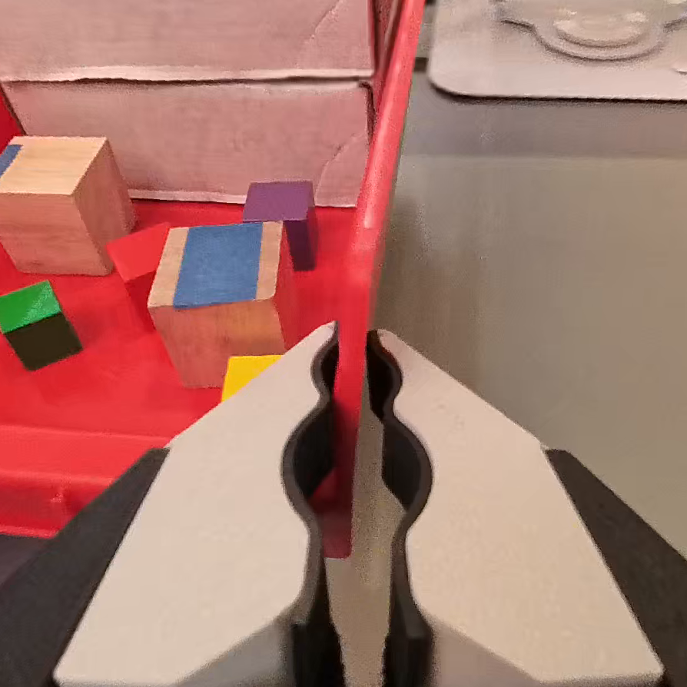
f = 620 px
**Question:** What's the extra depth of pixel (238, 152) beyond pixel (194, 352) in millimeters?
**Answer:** 65

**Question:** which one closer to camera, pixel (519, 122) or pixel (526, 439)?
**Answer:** pixel (526, 439)

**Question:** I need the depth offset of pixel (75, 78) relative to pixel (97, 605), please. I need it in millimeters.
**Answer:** 183

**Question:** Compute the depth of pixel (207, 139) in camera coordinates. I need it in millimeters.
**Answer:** 265

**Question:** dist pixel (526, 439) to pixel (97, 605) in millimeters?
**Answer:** 64

